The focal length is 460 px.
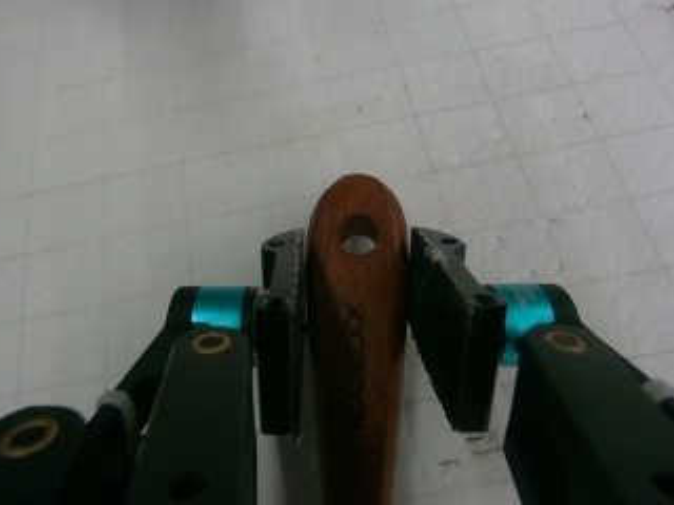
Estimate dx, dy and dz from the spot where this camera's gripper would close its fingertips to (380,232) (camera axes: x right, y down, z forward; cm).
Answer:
(0.6, -1.0, -2.0)

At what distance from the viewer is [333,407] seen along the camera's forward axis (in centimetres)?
8.3

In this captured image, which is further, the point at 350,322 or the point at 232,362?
the point at 350,322

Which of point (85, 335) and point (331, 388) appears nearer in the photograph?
point (331, 388)

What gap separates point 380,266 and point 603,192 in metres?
0.075

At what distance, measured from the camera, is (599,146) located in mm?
131

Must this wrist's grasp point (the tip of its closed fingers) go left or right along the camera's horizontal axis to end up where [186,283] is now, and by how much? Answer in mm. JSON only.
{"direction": "left", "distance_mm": 43}

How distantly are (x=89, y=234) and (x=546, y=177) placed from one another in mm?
130

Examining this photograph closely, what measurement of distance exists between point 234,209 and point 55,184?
0.191 feet

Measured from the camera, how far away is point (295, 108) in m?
0.141

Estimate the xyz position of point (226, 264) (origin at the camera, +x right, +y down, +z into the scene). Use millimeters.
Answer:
(-30, 3, 123)

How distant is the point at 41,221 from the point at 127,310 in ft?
0.137

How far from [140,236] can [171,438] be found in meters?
0.092

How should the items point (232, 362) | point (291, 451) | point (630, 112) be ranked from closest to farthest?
point (232, 362)
point (291, 451)
point (630, 112)

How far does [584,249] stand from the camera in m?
0.120

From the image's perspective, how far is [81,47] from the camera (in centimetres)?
15.6

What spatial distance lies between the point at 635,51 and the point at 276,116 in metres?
0.111

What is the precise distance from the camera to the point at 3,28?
0.162 m

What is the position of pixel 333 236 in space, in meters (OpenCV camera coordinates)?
(-0.001, -0.003, 0.093)

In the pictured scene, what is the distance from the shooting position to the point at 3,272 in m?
0.125

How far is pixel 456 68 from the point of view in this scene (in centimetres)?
14.4

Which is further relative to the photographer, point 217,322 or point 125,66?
point 125,66

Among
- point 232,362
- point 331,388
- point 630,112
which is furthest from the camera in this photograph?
point 630,112

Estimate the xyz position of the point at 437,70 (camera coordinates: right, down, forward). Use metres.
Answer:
(0.031, -0.057, 0.144)

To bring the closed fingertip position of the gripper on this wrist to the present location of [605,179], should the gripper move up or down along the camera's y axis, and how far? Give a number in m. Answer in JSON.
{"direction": "up", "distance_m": 0.026}

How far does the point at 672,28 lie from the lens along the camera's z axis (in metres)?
0.146

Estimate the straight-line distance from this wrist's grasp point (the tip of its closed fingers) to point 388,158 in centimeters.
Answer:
4.1
